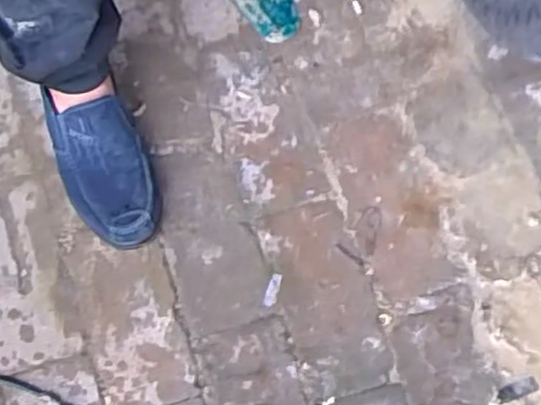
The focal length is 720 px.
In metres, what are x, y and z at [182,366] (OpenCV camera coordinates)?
(-0.099, 0.186, 0.798)

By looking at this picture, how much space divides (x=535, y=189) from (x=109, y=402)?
55.3cm

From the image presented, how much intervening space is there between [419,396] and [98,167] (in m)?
0.45

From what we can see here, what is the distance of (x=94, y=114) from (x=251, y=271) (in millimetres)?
254

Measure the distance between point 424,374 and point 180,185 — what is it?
0.36 meters

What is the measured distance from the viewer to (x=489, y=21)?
0.81 metres

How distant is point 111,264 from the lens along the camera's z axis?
0.83 m

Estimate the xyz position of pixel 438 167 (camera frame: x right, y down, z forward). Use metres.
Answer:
(0.203, -0.042, 0.877)

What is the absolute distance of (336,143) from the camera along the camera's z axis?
0.89 meters

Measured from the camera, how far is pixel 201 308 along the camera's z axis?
2.708 feet

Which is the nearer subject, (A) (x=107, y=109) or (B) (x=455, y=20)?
(A) (x=107, y=109)

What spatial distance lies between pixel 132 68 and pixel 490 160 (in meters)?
0.45

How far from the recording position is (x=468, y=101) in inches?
35.47

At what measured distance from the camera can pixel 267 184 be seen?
0.87m

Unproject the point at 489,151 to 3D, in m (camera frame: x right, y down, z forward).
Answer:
(0.265, -0.060, 0.880)

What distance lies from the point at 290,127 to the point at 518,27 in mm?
284

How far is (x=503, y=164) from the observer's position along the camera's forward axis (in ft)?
2.86

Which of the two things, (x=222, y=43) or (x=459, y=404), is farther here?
(x=222, y=43)

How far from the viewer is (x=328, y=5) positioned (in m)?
0.94

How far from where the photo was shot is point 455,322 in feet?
2.69
